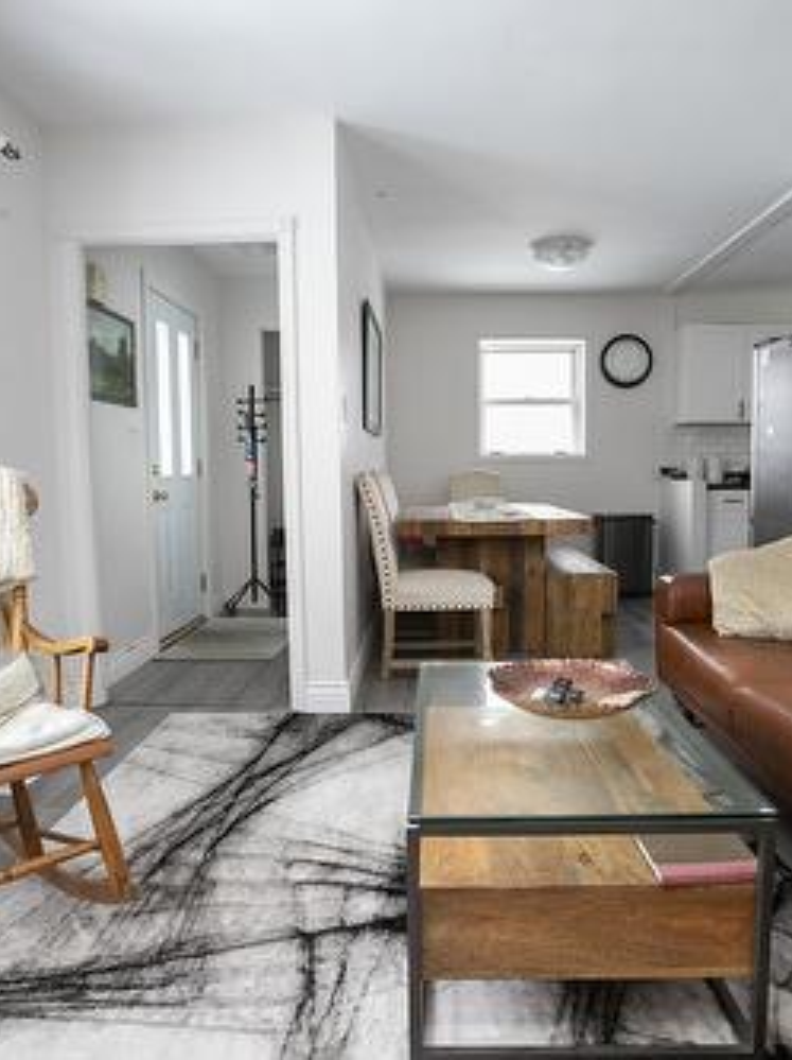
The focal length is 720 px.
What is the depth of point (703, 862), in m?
1.292
